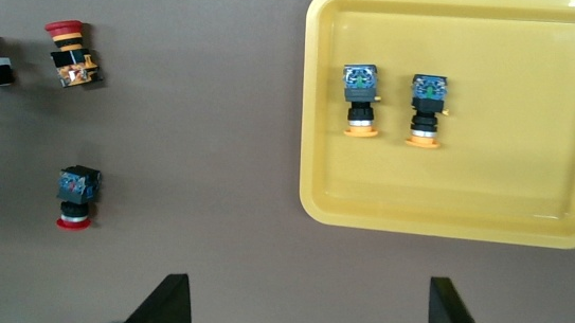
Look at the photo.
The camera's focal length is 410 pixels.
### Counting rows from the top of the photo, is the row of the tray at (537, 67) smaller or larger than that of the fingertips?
smaller

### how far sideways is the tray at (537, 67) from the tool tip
22.4 centimeters right

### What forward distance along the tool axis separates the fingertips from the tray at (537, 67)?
roughly 28.6 centimeters

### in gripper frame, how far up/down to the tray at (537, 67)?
10.3 centimeters up

